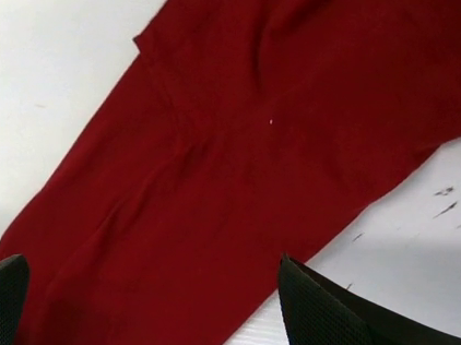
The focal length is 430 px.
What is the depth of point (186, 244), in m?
0.329
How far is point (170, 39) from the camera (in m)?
0.336
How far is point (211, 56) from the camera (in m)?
0.323
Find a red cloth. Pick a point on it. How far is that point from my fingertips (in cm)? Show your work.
Where the fingertips would meet: pixel (151, 266), depth ≈ 14.9 cm
Red cloth: pixel (295, 80), depth ≈ 29.9 cm
Forward = object depth - fingertip depth = 29.9 - 14.9 = 15.0 cm
Right of the fingertips ≈ 9.5 cm
Down from the fingertips ≈ -11.0 cm
Straight-line distance = √(forward² + right² + down²) = √(15.0² + 9.5² + (-11.0)²) = 20.9 cm
